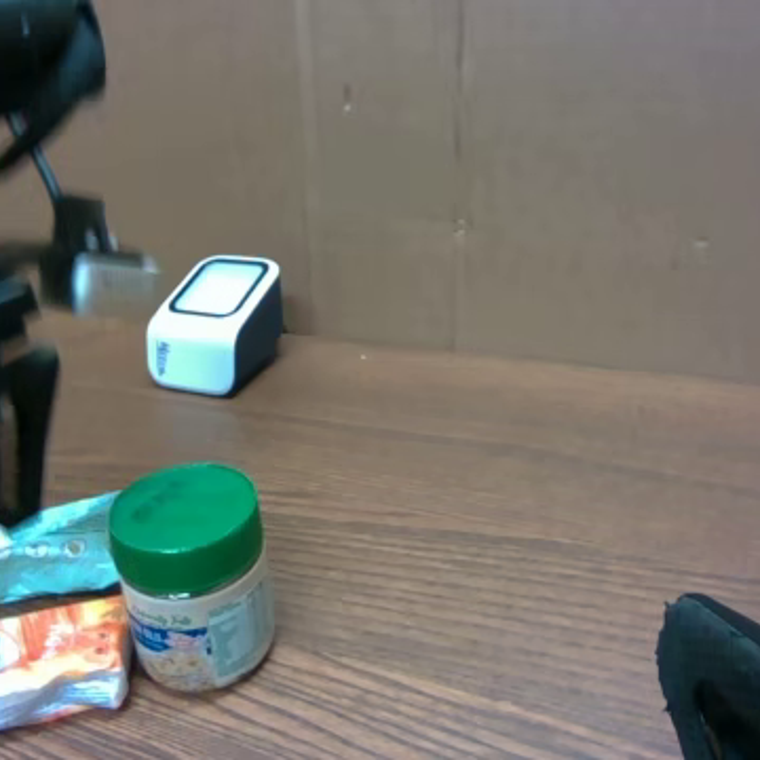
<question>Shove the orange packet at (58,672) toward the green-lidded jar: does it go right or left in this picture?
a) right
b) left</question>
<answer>a) right</answer>
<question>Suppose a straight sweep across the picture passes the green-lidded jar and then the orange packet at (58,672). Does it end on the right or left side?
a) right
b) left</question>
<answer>b) left</answer>
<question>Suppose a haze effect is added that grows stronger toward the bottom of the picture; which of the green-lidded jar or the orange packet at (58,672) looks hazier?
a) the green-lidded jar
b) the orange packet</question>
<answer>b) the orange packet</answer>
